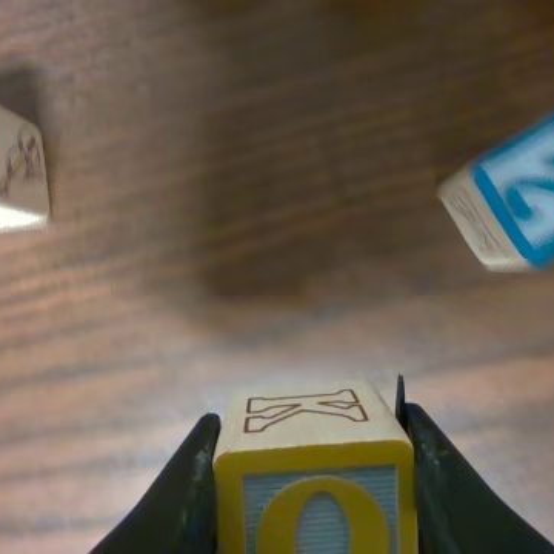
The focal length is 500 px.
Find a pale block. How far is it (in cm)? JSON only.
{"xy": [314, 456], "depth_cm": 7.5}
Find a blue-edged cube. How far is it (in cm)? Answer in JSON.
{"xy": [533, 199], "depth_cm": 12.6}
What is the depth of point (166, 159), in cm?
15.5
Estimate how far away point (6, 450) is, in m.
0.154
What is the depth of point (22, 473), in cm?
15.4
